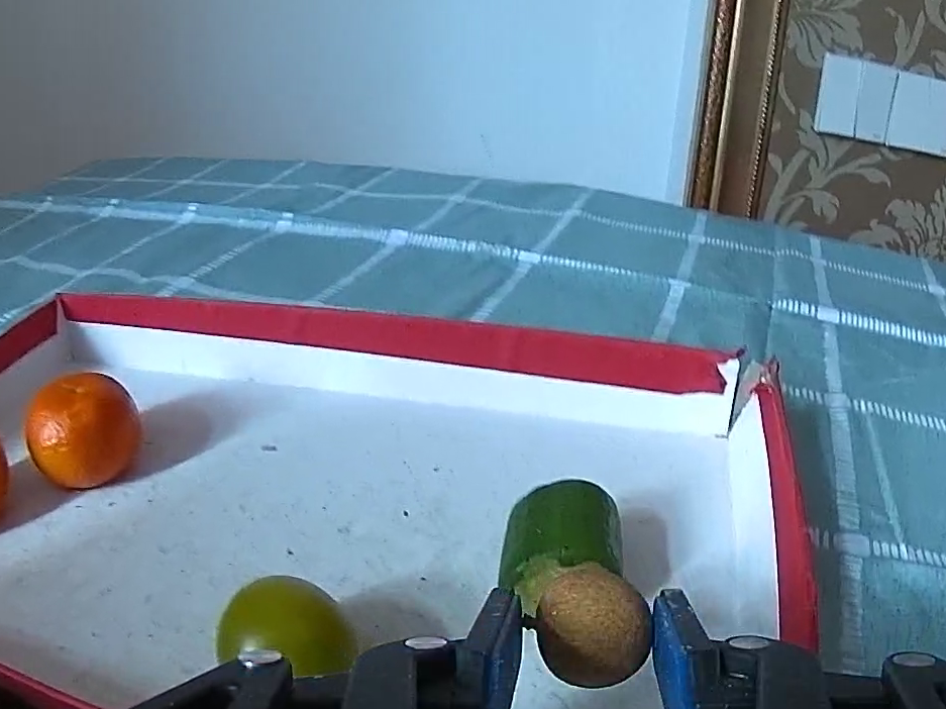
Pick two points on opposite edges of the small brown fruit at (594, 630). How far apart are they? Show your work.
True size ≈ 2.3 cm
Edges: (594, 564), (594, 687)
Size in the image = 687 − 564 = 123 px
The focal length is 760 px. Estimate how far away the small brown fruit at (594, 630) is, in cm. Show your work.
Distance = focal length × true size ÷ size in the image = 760 × 2.3 ÷ 123 = 14.2 cm
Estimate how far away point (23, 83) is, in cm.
73.7
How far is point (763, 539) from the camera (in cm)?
22.2
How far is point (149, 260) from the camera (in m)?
0.418
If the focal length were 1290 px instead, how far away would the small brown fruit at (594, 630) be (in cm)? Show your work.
Distance = focal length × true size ÷ size in the image = 1290 × 2.3 ÷ 123 = 24.1 cm
